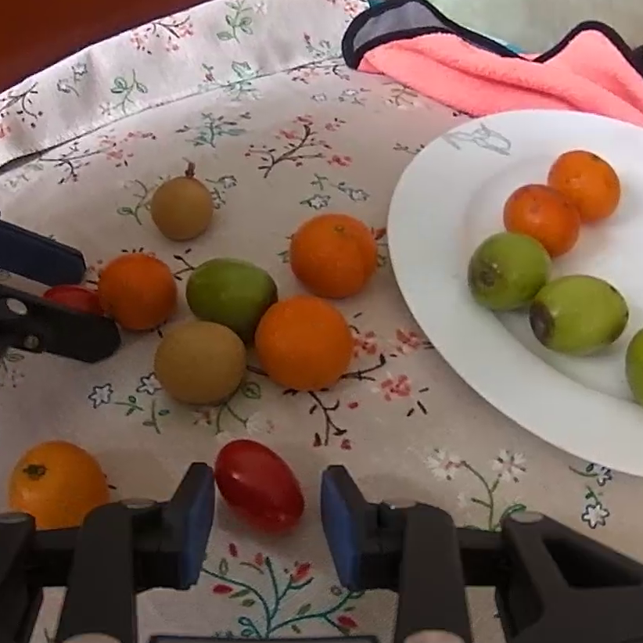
[request] left or right: which way must the green fruit near 580,314 shift to be centred horizontally in the frame?
[reply] left
[request] Assess: is the red tomato near 259,486 too wide for a finger spread of 0.8 cm?
[reply] yes
[request] Judging by the image, which way, down or up, should the red tomato near 259,486 go to reach the green fruit near 580,314?
[reply] up
[request] Which way, left or right, should the green fruit near 580,314 be dragged across the image to reach the red tomato near 259,486?
[reply] left
